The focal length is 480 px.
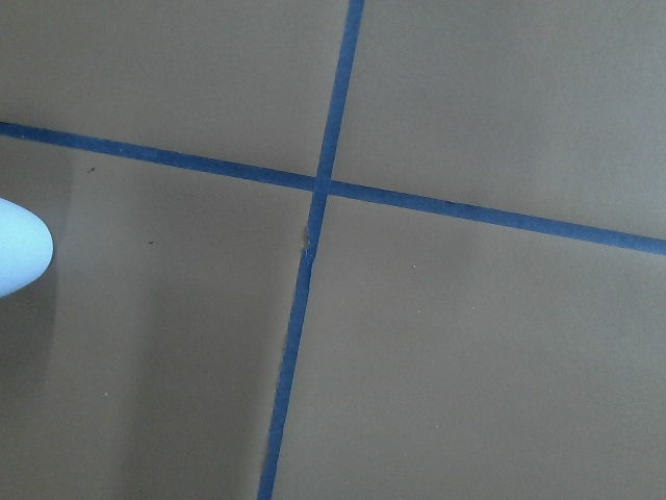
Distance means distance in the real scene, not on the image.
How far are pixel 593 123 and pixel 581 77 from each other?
3.2 centimetres

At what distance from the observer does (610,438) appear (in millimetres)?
334

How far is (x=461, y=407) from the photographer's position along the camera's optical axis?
0.335 metres

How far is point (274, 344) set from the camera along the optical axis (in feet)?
1.102

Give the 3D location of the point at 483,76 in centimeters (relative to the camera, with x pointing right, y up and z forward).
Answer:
(10.1, 11.7, 32.7)

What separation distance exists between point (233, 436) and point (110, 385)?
0.094 metres

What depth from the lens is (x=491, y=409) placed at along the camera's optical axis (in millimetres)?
335

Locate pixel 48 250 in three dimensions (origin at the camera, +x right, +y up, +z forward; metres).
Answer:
(-0.196, -0.001, 0.330)

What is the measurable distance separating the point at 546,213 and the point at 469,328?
0.095 m

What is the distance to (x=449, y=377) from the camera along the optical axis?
0.335 metres

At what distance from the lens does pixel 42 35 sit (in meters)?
0.331

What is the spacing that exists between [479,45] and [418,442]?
0.907ft

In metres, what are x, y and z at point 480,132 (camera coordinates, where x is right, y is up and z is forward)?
(0.100, 0.079, 0.329)

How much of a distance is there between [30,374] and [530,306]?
0.353m

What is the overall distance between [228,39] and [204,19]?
0.021 metres

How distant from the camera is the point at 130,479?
13.42 inches

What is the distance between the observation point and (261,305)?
0.335 metres

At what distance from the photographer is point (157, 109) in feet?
1.088
